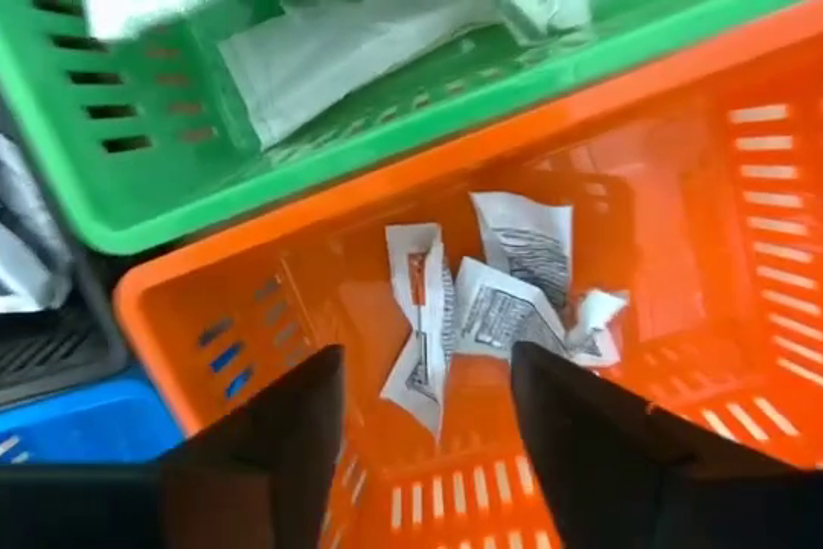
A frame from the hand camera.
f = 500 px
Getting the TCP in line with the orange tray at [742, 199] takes 84 millimetres to the right and 30 millimetres up.
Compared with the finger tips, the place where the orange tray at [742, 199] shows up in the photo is higher.
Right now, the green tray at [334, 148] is 51 millimetres from the gripper tips.
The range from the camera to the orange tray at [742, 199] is 127 millimetres.
